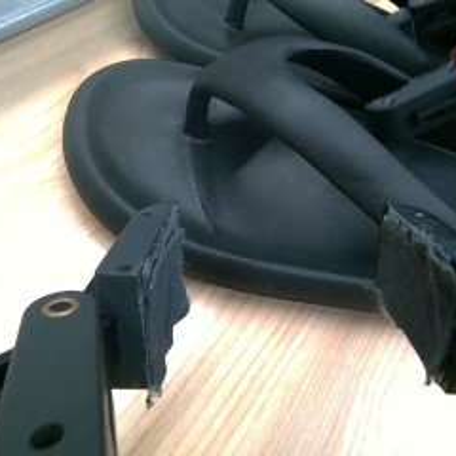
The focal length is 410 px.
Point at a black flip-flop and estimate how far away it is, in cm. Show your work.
Pixel: (221, 137)
Endpoints: (320, 303), (362, 54)
Span in pixels = sqrt((362 - 320)^2 + (303 - 54)^2) = 253 px
True span ≈ 11.8 cm
Distance from the camera = focal length * true span / span in pixels = 410 * 11.8 / 253 = 19.1 cm
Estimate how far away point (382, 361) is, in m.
0.183
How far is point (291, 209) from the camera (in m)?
0.178
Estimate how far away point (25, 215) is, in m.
0.170
